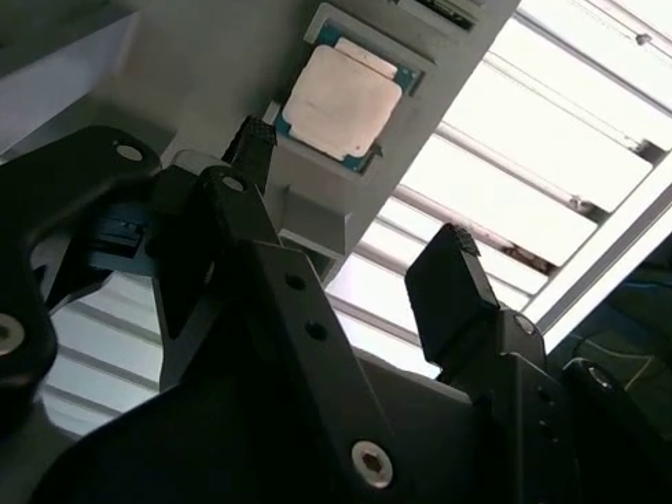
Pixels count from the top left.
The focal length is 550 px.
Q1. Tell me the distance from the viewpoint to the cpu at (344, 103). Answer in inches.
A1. 9.2

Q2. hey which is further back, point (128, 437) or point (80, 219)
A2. point (80, 219)

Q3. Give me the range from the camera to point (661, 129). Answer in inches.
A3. 10.4

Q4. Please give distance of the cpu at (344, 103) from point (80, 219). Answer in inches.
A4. 6.4

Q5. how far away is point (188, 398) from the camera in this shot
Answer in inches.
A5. 2.8

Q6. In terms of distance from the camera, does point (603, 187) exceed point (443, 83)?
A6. yes

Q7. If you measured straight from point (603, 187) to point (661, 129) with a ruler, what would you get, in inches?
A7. 1.5

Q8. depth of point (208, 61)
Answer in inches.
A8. 9.4

